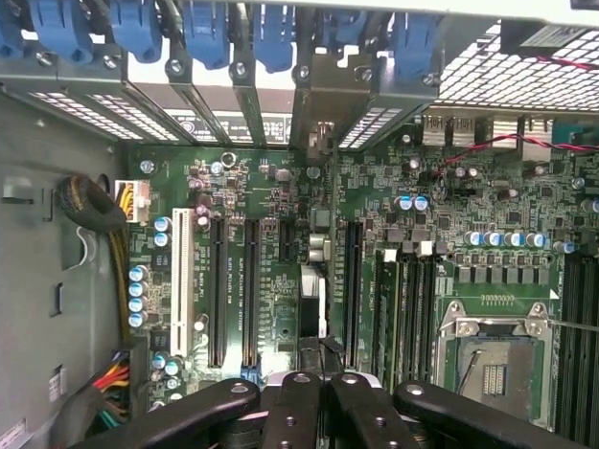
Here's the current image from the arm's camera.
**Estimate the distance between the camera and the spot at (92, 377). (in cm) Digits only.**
18.8

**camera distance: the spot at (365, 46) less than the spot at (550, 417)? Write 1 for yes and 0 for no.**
1

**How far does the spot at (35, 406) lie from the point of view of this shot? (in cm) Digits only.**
15.5

